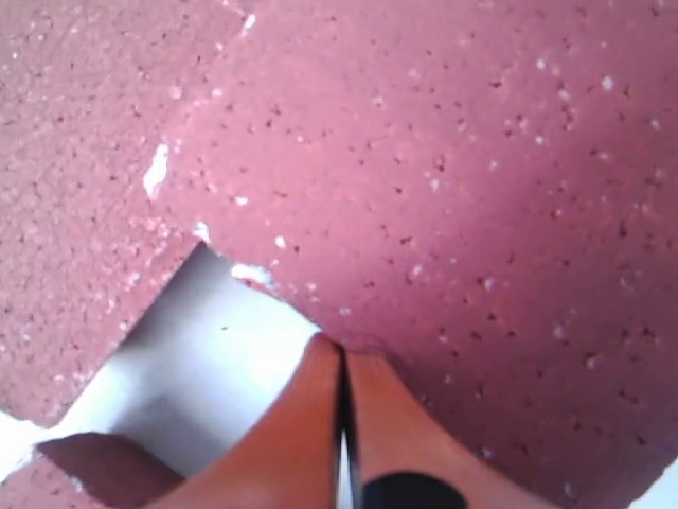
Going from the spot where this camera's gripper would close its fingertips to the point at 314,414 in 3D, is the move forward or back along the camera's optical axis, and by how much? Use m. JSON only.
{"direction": "back", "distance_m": 0.039}

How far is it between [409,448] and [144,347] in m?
0.165

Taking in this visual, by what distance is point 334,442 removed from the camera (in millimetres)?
77

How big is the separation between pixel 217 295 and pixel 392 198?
130 millimetres

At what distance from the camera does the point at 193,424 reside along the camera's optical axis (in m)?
0.201

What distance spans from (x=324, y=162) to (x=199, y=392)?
0.449 feet

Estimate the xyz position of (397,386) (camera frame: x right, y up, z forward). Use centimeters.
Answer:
(1.0, -2.7, 9.0)

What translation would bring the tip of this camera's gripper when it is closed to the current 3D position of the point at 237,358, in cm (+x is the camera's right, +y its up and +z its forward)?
(-4.1, -1.8, 8.6)

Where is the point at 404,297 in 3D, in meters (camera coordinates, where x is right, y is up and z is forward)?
(0.013, -0.013, 0.101)

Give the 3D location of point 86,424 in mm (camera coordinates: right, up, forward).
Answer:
(-98, -76, 206)

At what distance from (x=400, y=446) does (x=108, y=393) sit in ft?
0.565

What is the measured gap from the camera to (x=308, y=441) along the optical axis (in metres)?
0.073

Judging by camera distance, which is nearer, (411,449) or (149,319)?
(411,449)

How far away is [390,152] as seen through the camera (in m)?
0.101

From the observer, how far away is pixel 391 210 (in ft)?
0.331

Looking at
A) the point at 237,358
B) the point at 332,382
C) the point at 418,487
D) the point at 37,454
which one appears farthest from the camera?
the point at 237,358

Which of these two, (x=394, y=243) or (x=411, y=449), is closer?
(x=411, y=449)

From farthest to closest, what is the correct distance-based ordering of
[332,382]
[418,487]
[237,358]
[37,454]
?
[237,358], [37,454], [332,382], [418,487]

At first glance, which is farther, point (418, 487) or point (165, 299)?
point (165, 299)

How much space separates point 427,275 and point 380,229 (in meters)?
0.012

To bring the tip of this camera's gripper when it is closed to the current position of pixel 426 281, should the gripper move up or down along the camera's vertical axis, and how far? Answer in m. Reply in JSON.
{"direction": "up", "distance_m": 0.022}

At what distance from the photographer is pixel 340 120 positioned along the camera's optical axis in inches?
4.04

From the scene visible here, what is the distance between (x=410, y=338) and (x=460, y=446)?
0.100 ft

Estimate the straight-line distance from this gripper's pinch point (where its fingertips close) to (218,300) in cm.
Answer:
10.5

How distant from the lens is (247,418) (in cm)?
20.0

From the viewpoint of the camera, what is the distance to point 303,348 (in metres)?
0.203

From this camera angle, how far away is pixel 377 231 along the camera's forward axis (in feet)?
0.331
